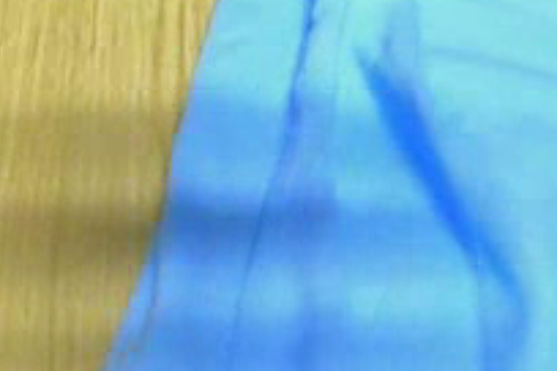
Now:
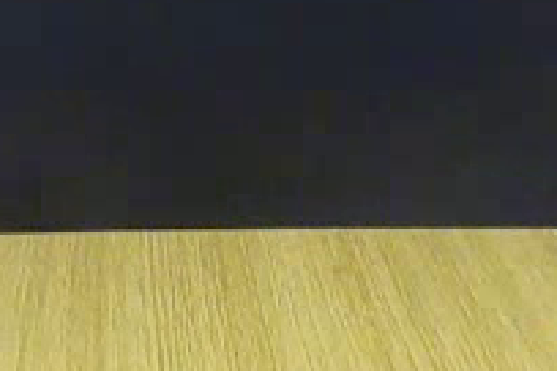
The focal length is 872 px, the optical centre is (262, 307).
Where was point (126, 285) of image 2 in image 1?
out of view
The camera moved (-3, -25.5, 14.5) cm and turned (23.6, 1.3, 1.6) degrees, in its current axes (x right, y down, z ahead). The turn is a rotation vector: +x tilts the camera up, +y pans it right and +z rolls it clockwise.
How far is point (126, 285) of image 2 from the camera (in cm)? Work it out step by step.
In image 1: out of view, so can't triangulate
Estimated depth ≈ 48.6 cm
